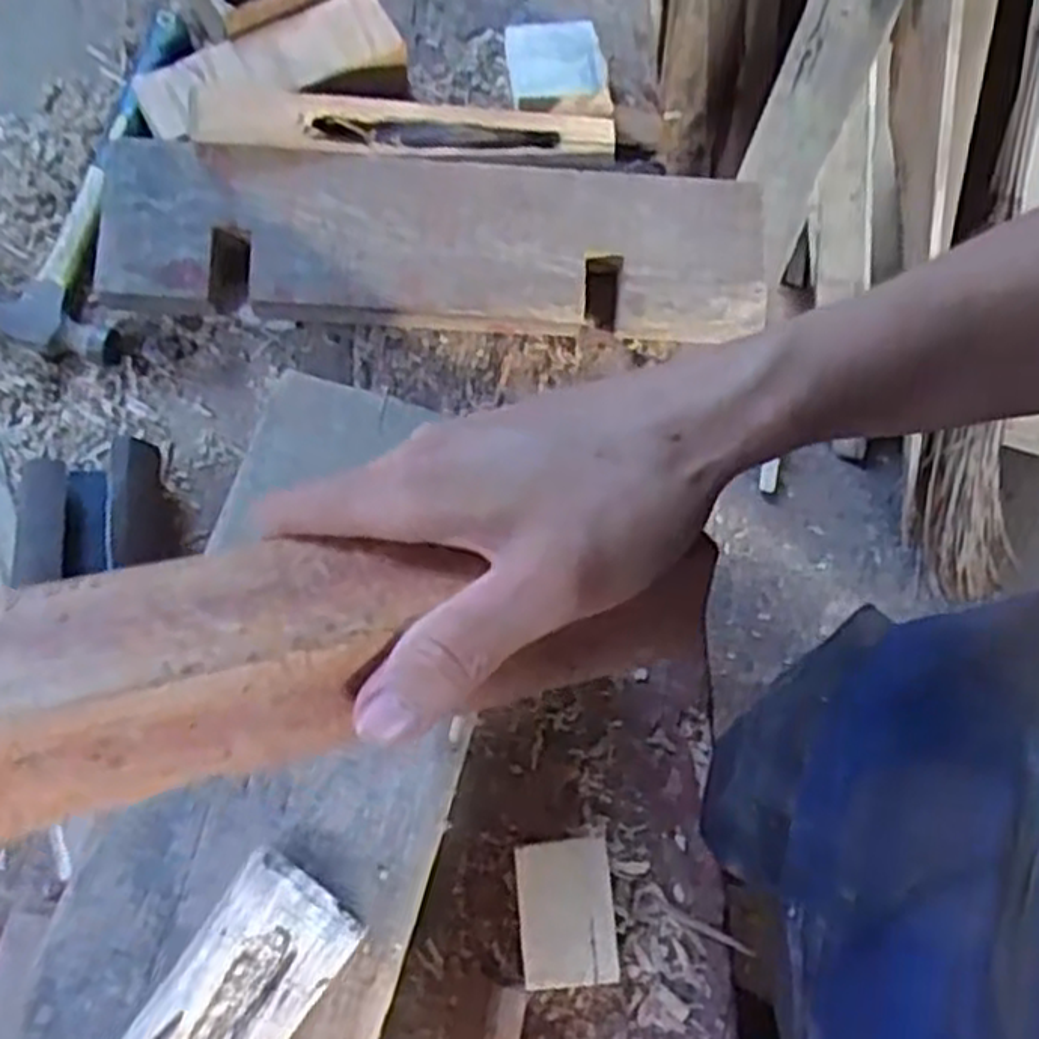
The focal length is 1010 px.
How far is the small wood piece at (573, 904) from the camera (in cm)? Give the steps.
Edges: (559, 840), (574, 988)
Actual span: about 8.4 cm
Span in pixels = sqrt((574 - 559)^2 + (988 - 840)^2) = 149 px
Depth = focal length * actual span / span in pixels = 1010 * 8.4 / 149 = 56.9 cm
